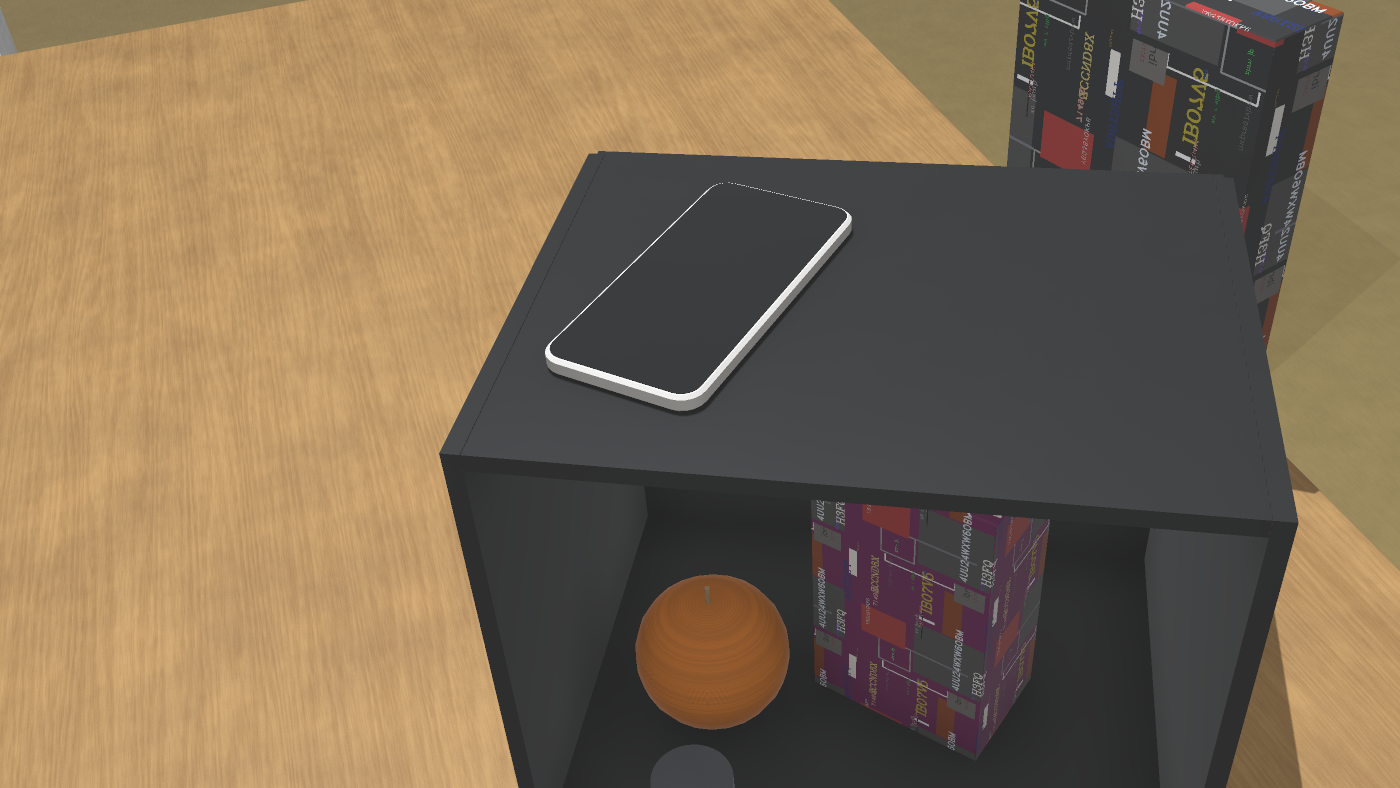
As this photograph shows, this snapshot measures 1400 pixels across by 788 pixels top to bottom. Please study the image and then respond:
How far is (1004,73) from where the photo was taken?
3338 millimetres

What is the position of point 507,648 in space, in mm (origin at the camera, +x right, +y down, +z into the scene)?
(-81, 108, 602)

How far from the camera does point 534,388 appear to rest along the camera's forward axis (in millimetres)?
558

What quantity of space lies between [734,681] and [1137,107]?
385 millimetres

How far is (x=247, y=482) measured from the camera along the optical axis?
2.994 feet

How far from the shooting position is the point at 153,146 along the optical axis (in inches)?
50.51

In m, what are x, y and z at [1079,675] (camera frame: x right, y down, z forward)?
(0.197, 0.146, 0.738)

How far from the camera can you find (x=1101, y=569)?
0.795 m

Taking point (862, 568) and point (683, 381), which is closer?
point (683, 381)

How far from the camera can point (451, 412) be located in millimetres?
955

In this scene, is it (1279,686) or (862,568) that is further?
(1279,686)

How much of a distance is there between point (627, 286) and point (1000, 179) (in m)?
0.189

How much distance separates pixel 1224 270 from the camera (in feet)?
1.936

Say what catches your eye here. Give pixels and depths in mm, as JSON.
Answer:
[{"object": "box", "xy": [927, 614], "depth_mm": 660}]

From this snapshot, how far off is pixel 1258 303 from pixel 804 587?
0.305 metres

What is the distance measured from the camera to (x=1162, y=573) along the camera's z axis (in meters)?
0.725

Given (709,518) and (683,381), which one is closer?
(683,381)

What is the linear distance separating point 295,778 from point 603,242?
325 mm
